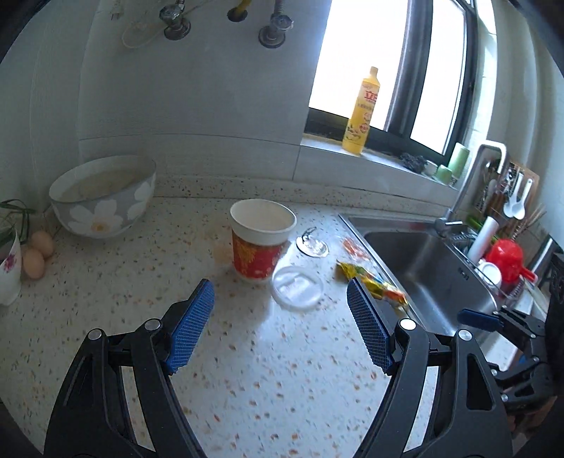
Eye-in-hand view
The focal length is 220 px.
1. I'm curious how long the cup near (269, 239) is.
about 0.10 m
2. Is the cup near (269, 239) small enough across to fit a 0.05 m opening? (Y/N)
N
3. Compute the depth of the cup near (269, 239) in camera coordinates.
about 0.22 m
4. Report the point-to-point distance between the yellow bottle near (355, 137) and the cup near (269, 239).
about 0.40 m
